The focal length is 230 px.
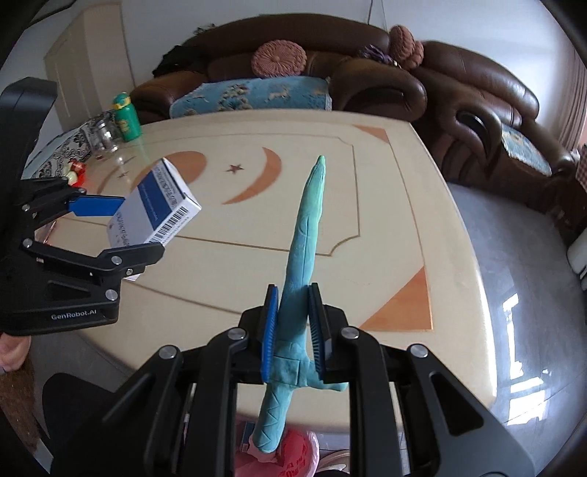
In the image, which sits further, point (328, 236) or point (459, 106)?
point (459, 106)

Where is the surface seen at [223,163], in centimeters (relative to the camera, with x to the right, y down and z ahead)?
(-15.5, -16.1, 46.3)

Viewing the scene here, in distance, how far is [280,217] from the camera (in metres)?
0.35

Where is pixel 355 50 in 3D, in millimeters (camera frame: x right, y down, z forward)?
(413, -1246, 1086)

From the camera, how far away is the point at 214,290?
275 mm

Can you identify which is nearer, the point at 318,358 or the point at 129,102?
the point at 318,358

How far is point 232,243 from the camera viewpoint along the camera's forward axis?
0.32 meters

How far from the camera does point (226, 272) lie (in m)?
0.29

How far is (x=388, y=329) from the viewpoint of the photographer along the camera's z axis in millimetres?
234

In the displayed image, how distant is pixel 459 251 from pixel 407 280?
126 mm

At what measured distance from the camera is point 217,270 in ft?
0.96

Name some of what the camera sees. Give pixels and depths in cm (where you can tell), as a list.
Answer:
- brown leather sofa [367,73]: 80.9 cm
- green bottle [126,117]: 57.8 cm
- glass jar [102,135]
- long teal clay sword [304,235]: 13.4 cm
- table [385,219]: 34.4 cm
- pink plastic bag [293,455]

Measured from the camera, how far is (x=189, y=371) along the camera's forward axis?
0.06 meters

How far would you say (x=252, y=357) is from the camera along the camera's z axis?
0.07 metres

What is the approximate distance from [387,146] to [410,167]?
9.3 centimetres

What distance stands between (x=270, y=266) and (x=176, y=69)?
1.73 m

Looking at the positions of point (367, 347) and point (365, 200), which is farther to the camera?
point (365, 200)

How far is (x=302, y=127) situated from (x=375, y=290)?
475 millimetres
